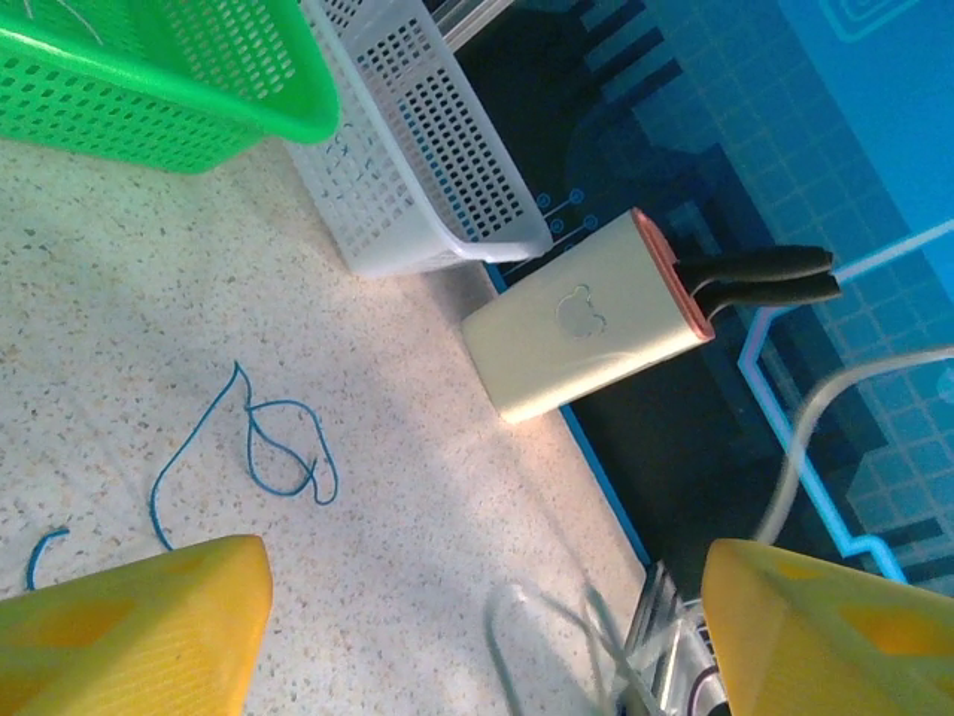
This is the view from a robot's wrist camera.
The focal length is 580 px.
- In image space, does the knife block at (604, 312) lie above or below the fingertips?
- above
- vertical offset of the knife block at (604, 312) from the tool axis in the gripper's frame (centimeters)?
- down 12.5 cm
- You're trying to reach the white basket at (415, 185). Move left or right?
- left
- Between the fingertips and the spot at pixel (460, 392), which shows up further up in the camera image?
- the spot at pixel (460, 392)
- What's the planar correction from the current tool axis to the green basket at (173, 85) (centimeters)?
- left 13.7 cm, then up 6.4 cm
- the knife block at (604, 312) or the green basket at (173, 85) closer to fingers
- the green basket
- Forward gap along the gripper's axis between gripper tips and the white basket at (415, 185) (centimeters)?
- roughly 33.6 cm
